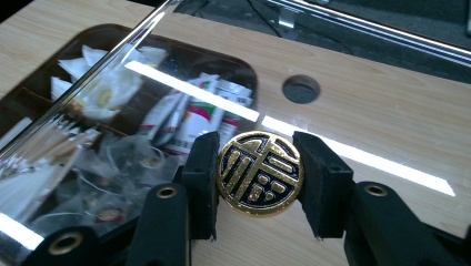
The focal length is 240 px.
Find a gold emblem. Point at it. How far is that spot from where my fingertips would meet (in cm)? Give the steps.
Where the fingertips would meet: at (254, 147), depth ≈ 11.2 cm
Gold emblem: at (260, 171), depth ≈ 8.3 cm
Ahead = object depth - fingertip depth = 8.3 - 11.2 = -2.9 cm
Right of the fingertips ≈ 0.0 cm
Down from the fingertips ≈ 0.7 cm
Distance = √(ahead² + right² + down²) = √((-2.9)² + 0.0² + 0.7²) = 3.0 cm
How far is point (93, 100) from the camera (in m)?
0.267
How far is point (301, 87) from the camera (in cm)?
32.0
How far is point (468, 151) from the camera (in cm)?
25.9
